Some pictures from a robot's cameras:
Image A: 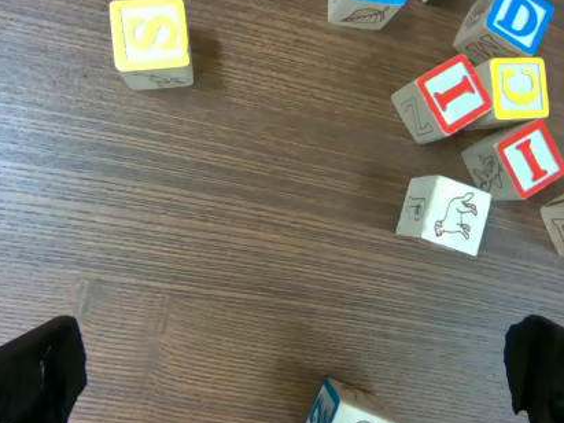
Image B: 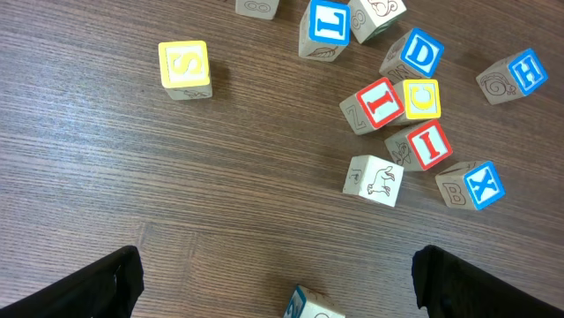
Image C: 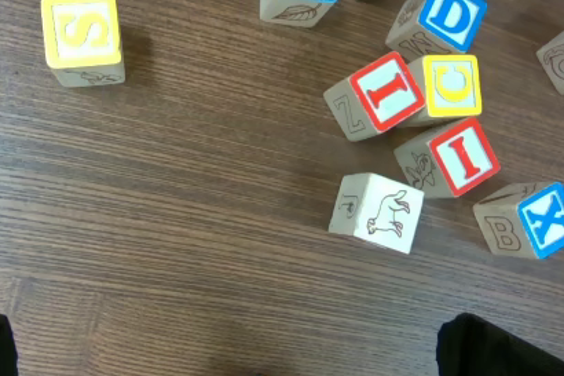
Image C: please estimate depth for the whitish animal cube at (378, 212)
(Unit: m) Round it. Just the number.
0.20
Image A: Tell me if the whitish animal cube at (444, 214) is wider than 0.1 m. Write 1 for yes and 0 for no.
0
